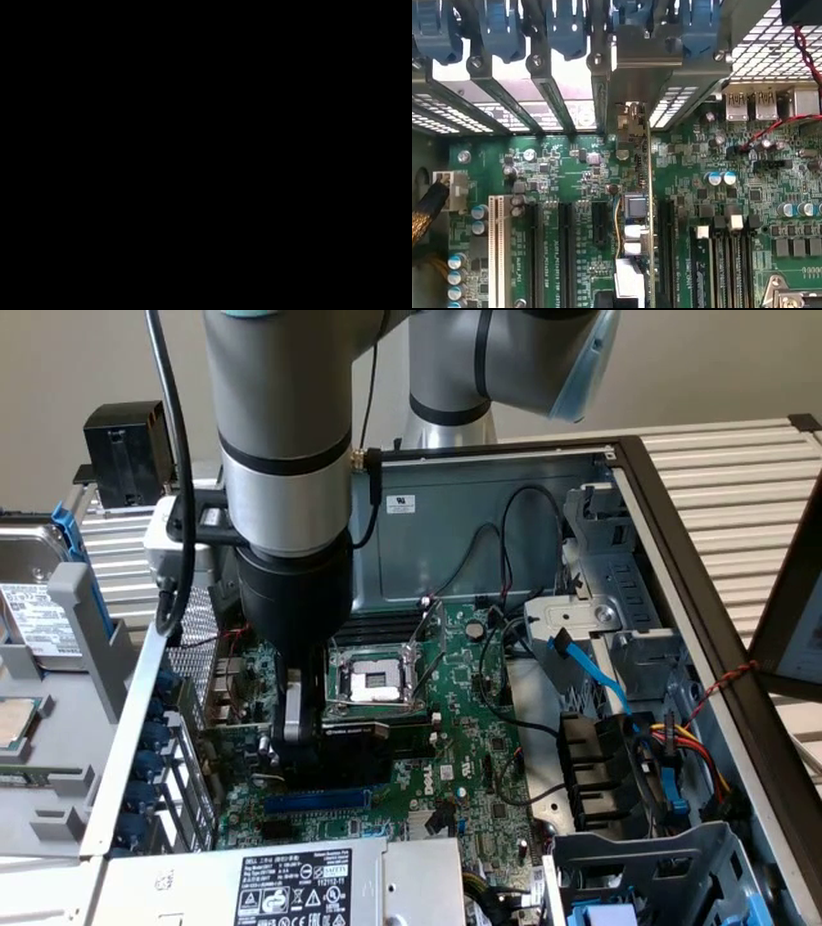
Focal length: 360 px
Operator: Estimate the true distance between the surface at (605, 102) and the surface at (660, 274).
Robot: 119 millimetres
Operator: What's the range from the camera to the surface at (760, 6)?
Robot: 120 millimetres
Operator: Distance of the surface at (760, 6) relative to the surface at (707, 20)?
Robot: 25 millimetres
